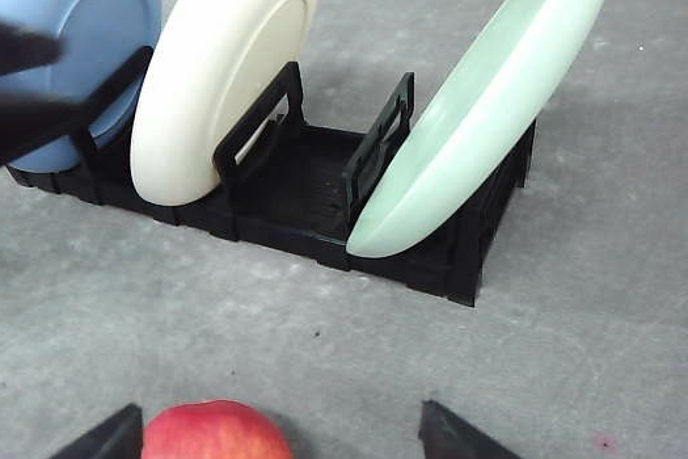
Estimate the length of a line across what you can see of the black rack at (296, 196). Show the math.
Actual size ≈ 13.0 cm
Edges: (250, 242), (297, 66)
Size in pixels = sqrt((297 - 250)^2 + (242 - 66)^2) = 182 px
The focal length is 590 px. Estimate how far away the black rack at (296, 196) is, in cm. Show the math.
Depth = focal length * actual size / size in pixels = 590 * 13.0 / 182 = 42.1 cm
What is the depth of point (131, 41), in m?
0.457
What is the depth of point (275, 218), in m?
0.416
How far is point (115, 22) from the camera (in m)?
0.429
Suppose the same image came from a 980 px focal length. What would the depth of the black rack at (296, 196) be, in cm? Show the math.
Depth = focal length * actual size / size in pixels = 980 * 13.0 / 182 = 70.0 cm
